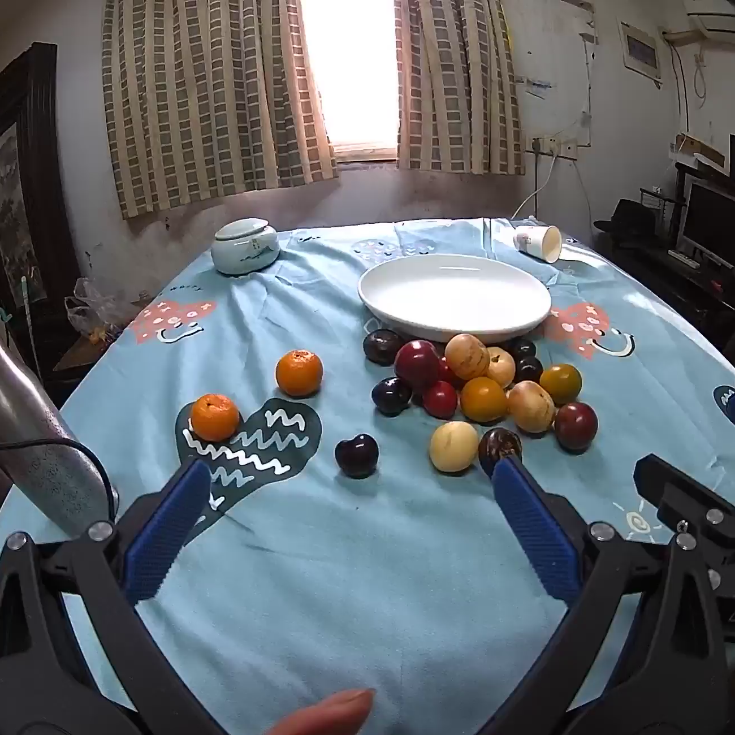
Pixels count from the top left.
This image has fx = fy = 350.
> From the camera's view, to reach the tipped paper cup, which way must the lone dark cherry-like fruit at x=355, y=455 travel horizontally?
Right
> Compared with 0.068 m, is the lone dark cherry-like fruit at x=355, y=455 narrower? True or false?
True
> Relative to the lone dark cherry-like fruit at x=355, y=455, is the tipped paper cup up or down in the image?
Up
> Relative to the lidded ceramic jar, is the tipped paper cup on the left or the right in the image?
Right
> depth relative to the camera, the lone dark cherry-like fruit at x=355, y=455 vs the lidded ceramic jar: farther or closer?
Closer
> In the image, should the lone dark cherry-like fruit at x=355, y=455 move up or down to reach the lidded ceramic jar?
Up
